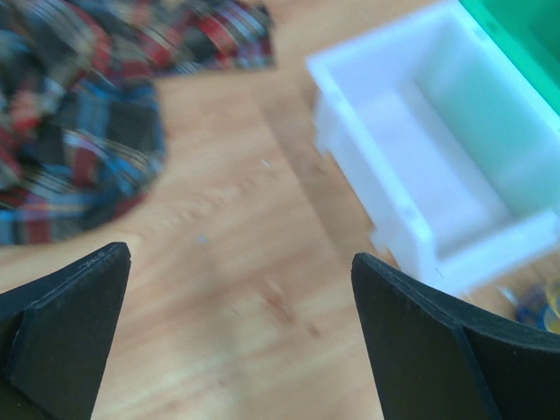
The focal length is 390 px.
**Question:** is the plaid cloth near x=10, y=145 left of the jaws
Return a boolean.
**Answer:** True

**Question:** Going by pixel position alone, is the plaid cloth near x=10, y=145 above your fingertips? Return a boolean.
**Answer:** True.

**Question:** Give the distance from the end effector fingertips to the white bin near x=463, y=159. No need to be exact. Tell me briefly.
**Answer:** About 25 centimetres straight-line.

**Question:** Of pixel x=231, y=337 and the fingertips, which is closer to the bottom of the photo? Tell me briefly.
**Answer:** Pixel x=231, y=337 is closer to the bottom edge than the fingertips.

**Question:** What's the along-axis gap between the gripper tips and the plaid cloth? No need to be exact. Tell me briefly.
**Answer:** 15 centimetres forward.

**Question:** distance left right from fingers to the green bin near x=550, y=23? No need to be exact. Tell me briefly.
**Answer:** Roughly 20 centimetres to the right.

